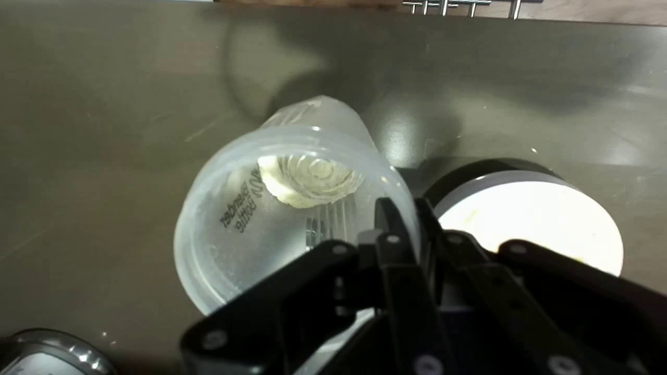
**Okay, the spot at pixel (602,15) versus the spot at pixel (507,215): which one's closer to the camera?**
The spot at pixel (507,215)

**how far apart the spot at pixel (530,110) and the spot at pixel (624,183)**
117mm

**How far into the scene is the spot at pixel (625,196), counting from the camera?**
359mm

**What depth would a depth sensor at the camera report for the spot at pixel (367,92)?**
344mm

